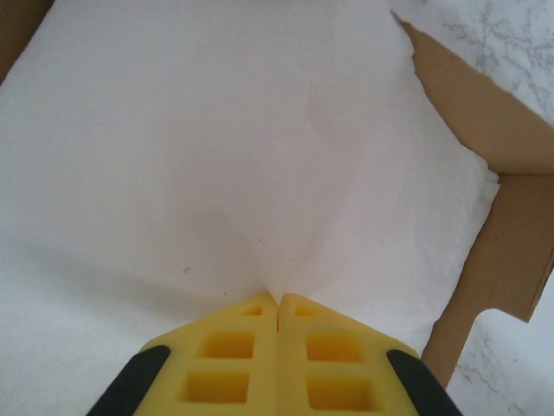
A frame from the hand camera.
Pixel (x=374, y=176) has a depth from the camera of 15.6 cm.
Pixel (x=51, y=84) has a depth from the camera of 11.6 cm.
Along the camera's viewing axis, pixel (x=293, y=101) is 13.6 cm out.
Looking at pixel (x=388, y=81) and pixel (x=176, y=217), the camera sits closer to pixel (x=176, y=217).
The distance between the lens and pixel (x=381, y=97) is 15.4 cm.
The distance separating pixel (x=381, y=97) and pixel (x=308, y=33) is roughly 4.4 cm.
